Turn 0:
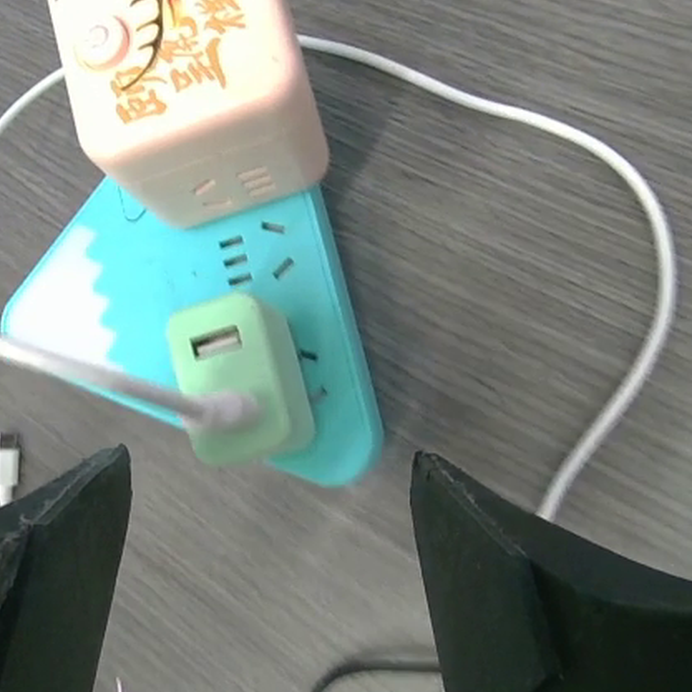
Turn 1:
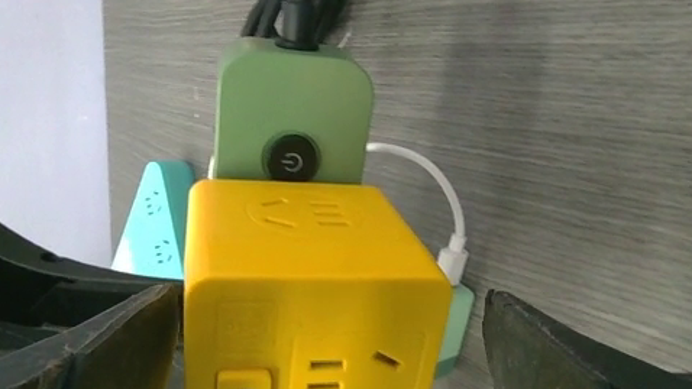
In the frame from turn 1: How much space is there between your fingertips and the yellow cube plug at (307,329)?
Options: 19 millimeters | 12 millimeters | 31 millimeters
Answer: 31 millimeters
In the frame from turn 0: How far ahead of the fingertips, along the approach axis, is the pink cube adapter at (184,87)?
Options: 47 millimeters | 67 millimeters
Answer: 67 millimeters
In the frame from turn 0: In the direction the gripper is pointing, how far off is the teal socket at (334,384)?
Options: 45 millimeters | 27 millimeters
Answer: 45 millimeters
